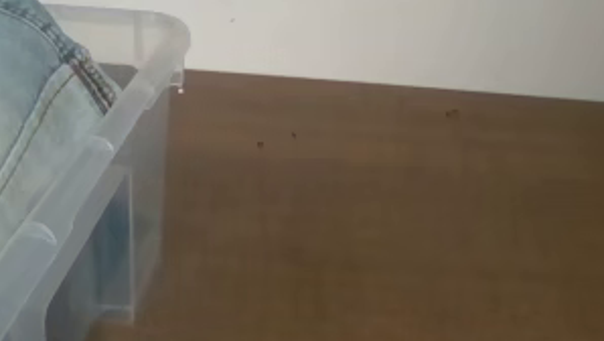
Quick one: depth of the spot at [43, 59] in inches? The spot at [43, 59] lies at roughly 10.5 inches from the camera.
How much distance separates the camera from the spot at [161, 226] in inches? The range from the camera to the spot at [161, 226] is 15.1 inches.
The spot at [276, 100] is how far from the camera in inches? Measured from the camera, the spot at [276, 100] is 22.9 inches away.
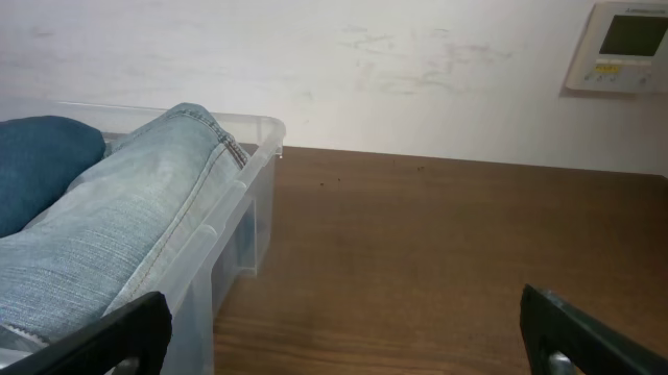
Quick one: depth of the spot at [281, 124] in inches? The spot at [281, 124] lies at roughly 13.4 inches from the camera.
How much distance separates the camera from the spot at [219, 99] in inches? The range from the camera to the spot at [219, 99] is 23.7 inches.
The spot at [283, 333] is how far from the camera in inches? Measured from the camera, the spot at [283, 333] is 11.3 inches away.
